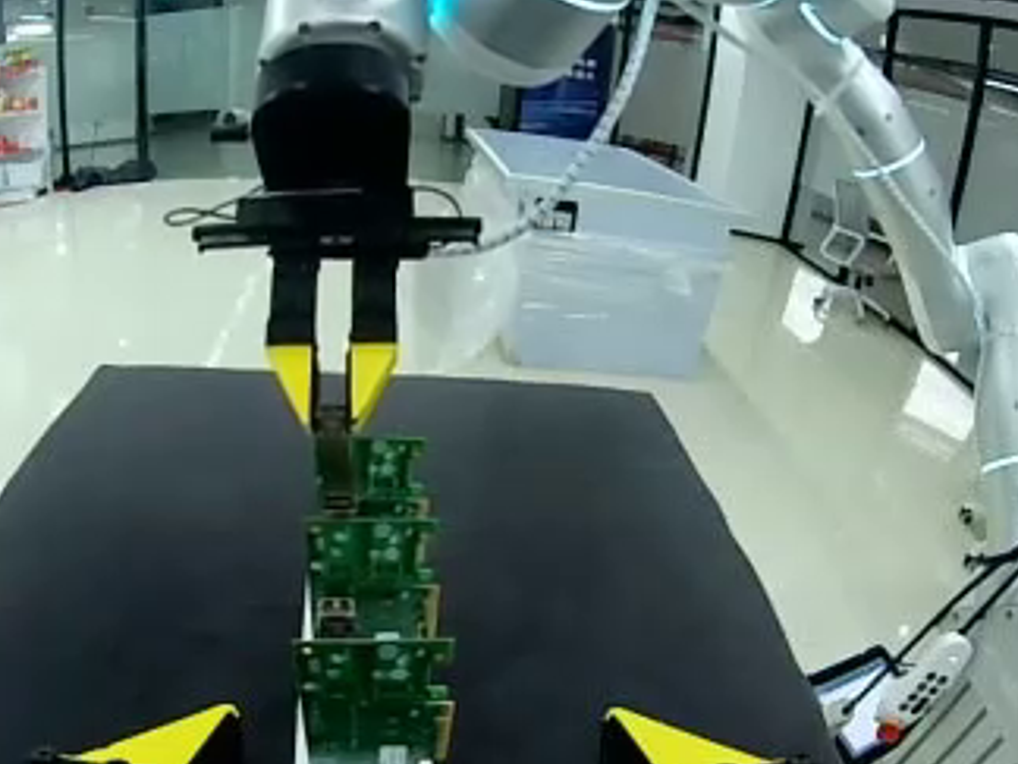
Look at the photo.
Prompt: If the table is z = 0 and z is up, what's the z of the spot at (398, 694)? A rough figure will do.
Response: 12 cm.

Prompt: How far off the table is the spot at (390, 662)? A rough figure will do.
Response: 14 cm.

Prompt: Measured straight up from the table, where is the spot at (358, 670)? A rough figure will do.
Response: 13 cm.

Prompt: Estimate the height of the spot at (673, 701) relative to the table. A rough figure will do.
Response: 0 cm.

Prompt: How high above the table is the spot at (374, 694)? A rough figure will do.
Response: 12 cm.

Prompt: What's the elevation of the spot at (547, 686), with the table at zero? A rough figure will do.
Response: 0 cm.

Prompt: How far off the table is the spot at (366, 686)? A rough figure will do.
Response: 12 cm.

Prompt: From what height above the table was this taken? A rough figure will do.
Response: 36 cm.

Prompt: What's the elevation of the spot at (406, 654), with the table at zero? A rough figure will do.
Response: 14 cm.

